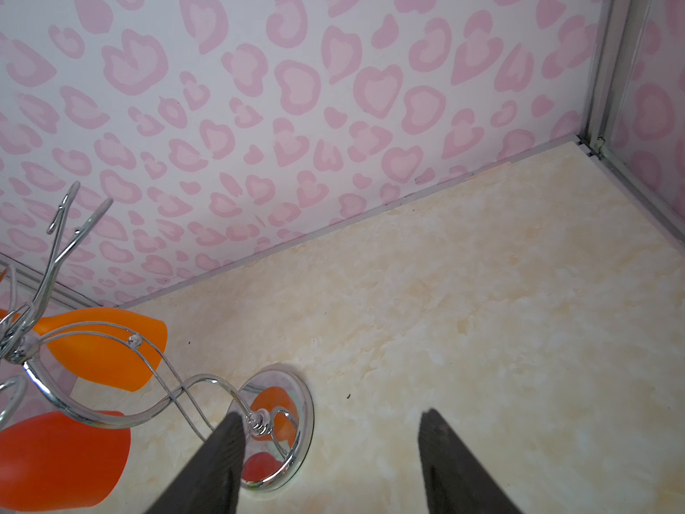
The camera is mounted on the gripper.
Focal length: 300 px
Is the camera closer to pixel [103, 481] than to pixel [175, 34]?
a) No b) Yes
b

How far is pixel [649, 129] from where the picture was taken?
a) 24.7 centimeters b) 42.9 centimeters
b

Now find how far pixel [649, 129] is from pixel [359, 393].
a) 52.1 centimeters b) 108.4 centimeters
a

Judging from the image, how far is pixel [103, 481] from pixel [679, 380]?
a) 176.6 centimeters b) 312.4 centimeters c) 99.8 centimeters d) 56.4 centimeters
d

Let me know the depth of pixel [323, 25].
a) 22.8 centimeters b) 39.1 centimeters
b

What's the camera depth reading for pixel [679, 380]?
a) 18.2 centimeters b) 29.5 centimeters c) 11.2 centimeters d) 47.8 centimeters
b

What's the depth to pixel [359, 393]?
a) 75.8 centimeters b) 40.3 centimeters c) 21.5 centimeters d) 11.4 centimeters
b

